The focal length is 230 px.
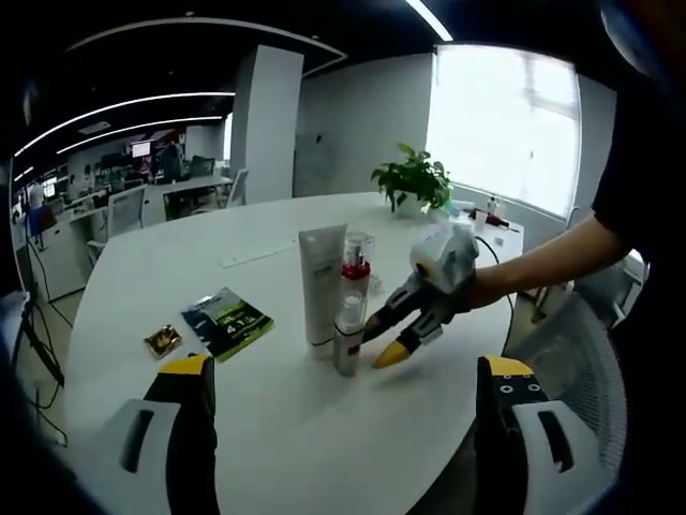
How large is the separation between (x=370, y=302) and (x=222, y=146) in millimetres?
6654

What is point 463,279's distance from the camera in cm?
24.7

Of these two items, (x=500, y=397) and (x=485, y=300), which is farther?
(x=485, y=300)

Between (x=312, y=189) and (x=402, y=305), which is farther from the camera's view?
(x=312, y=189)

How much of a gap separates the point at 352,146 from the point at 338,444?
130.24 inches

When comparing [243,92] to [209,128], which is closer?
[243,92]

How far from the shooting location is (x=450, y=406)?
0.225m

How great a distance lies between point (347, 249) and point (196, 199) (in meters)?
3.471

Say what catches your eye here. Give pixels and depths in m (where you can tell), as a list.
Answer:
- small pump bottle (347, 334): 0.238 m
- small gold packet (162, 340): 0.257 m
- red-collared bottle (356, 263): 0.279 m
- green sachet (226, 319): 0.335 m
- white bench (139, 279)
- potted plant (413, 179): 0.977 m

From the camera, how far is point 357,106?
106.69 inches

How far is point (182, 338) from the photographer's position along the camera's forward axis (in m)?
0.276

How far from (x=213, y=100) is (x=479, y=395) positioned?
6.635 m

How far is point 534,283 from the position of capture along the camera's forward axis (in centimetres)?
25.2

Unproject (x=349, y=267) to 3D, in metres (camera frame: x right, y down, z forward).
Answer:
(0.003, 0.013, 0.277)

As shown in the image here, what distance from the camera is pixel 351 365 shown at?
0.866ft

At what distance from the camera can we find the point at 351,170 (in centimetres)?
309.8

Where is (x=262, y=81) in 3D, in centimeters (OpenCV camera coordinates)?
(-108.2, -223.3, 207.7)

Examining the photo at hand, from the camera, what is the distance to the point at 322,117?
317.6 centimetres
